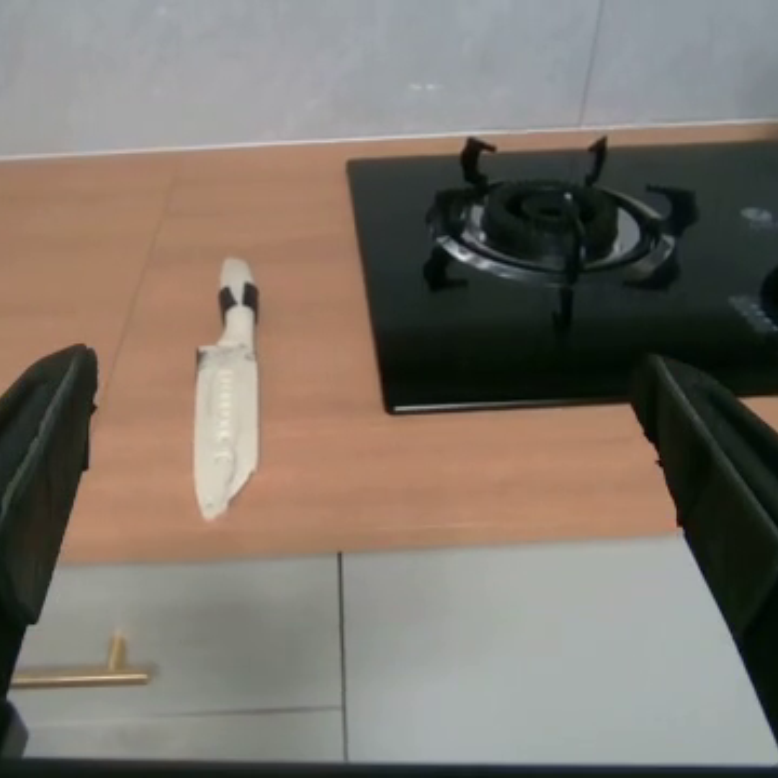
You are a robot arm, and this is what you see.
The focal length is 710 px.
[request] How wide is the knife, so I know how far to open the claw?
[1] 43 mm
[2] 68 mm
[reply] [1] 43 mm
